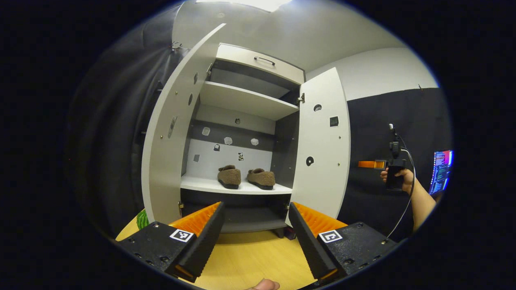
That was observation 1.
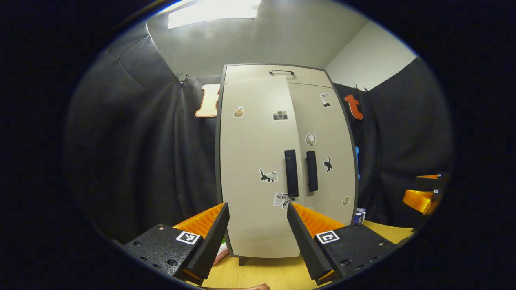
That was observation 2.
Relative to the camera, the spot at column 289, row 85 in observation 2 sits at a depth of 19.3 inches.
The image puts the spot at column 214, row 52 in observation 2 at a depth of 50.3 inches.
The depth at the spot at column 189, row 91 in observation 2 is 32.2 inches.
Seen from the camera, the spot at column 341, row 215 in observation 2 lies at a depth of 13.8 inches.
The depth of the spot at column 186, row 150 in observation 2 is 28.4 inches.
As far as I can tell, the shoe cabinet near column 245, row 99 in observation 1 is 22.8 inches from the camera.
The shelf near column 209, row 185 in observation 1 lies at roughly 17.2 inches from the camera.
